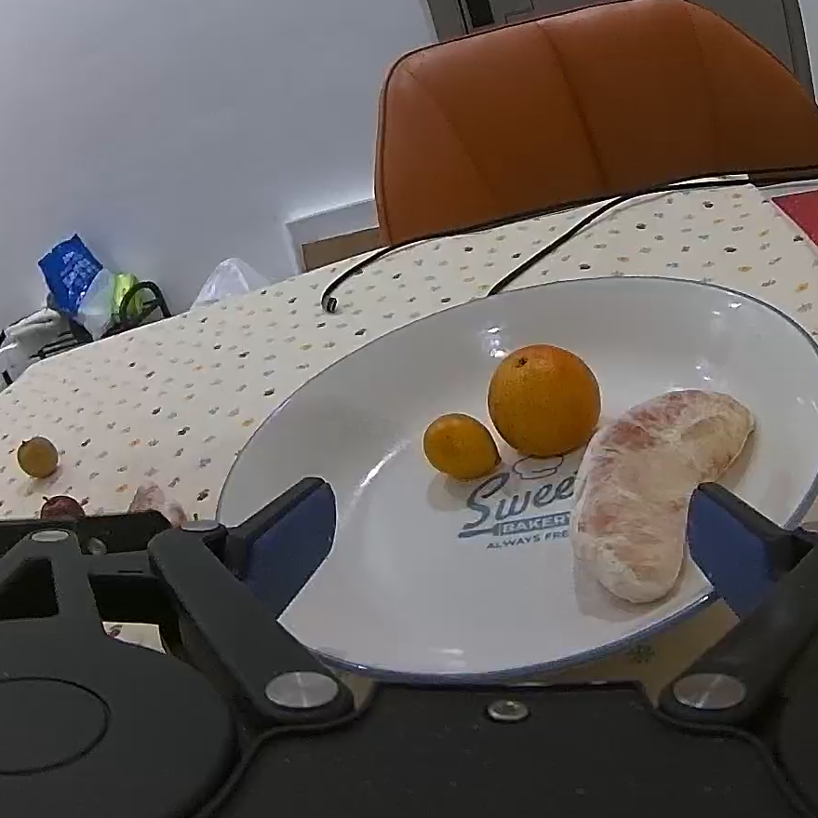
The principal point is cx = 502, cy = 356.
Along the camera axes (x right, y down, z forward), how far is the peeled segment from the camera in each direction? Give signed values in millimeters.
[43, 43, 211]
